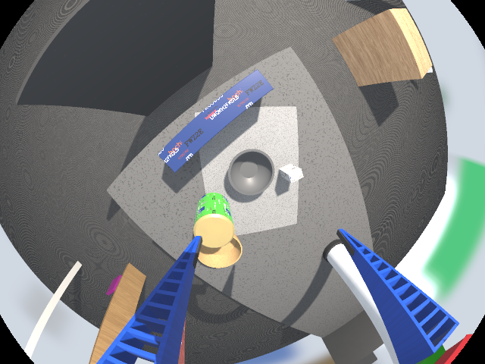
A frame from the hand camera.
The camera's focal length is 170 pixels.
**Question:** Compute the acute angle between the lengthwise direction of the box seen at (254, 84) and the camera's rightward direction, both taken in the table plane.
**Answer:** About 40 degrees.

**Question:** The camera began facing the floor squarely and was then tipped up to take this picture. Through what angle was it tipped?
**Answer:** About 20 degrees.

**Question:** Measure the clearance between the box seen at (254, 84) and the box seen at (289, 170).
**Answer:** About 15 cm.

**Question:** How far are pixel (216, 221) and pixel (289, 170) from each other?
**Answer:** About 19 cm.

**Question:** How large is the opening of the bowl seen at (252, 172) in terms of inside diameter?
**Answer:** About 9 cm.

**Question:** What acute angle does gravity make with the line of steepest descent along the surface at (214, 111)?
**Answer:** About 90 degrees.

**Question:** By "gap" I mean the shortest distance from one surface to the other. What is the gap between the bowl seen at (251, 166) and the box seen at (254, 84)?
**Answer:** About 6 cm.

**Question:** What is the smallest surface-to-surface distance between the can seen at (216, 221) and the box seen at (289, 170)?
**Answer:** About 14 cm.

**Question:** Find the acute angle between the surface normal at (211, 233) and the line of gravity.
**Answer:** About 0 degrees.

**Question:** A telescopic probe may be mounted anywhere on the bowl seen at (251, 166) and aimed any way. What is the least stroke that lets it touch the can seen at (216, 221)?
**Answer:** About 3 cm.

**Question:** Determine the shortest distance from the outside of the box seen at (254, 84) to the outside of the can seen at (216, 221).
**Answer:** About 8 cm.

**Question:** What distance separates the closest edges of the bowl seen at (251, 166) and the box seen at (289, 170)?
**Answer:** About 2 cm.

